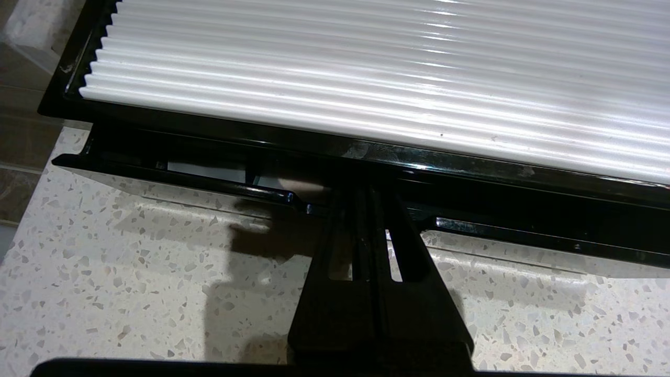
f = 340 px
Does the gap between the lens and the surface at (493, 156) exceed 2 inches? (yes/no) Yes
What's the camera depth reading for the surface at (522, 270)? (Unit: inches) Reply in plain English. Roughly 6.0 inches from the viewpoint.
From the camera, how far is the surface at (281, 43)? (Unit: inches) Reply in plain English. I'd say 4.3 inches.
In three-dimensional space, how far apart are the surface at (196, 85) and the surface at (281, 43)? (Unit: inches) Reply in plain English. Around 1.2 inches.
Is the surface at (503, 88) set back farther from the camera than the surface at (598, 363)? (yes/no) No
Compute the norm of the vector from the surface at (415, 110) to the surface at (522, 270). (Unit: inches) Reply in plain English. ~3.9 inches
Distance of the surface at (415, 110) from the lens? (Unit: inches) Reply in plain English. That's 4.0 inches.
